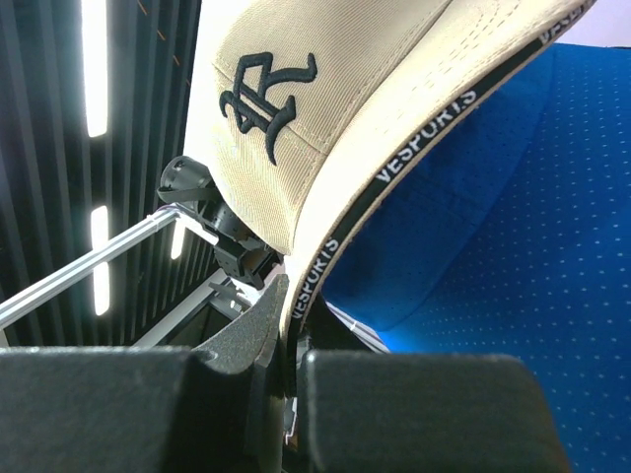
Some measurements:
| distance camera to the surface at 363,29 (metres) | 0.12 |
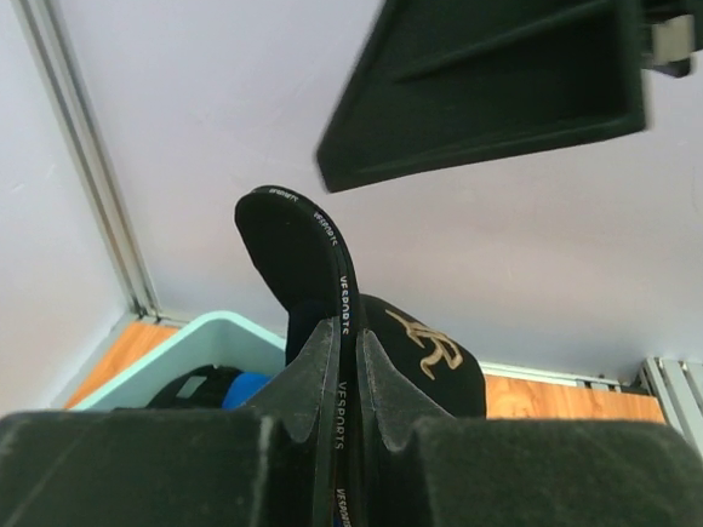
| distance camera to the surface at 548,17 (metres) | 0.09 |
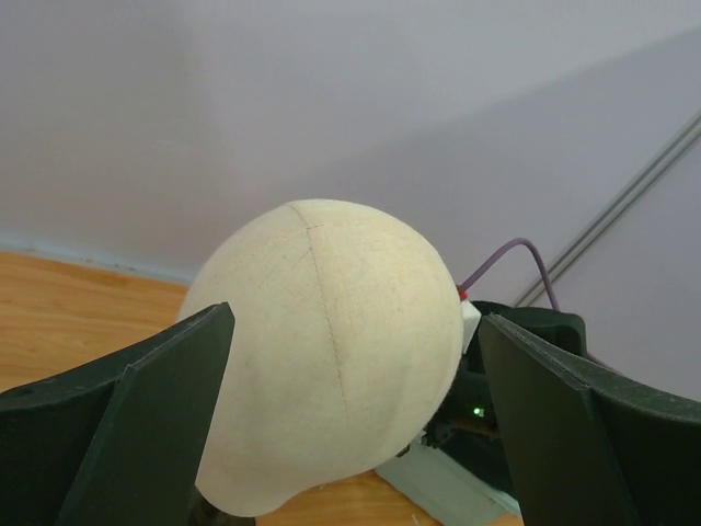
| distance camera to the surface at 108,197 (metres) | 0.64 |
